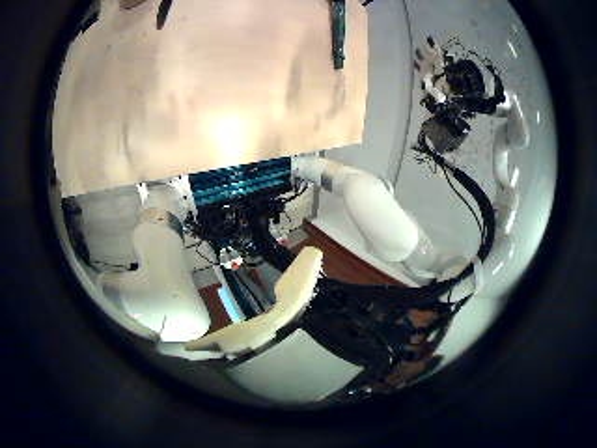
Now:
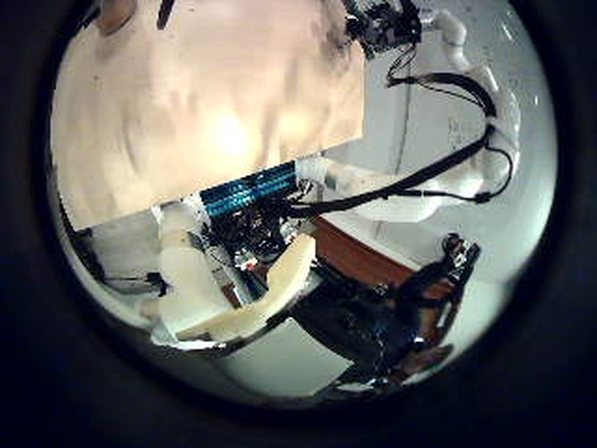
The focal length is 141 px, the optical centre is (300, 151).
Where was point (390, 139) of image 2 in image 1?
[390, 149]
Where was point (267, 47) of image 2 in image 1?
[273, 42]
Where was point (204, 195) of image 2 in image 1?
[193, 180]
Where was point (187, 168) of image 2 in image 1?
[180, 150]
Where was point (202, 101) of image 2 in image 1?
[204, 84]
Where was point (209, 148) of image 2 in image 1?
[205, 132]
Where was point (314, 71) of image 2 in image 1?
[317, 71]
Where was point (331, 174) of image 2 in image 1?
[327, 175]
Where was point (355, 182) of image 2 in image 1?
[352, 187]
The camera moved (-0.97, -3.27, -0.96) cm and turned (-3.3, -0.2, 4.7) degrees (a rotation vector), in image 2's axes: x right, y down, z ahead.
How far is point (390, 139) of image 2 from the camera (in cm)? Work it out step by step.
In image 1: (390, 149)
Lens distortion: too large to triangulate
Estimated depth ≈ 102.8 cm
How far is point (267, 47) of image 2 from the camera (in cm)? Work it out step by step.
In image 1: (273, 42)
Lens distortion: too large to triangulate
Estimated depth ≈ 29.4 cm
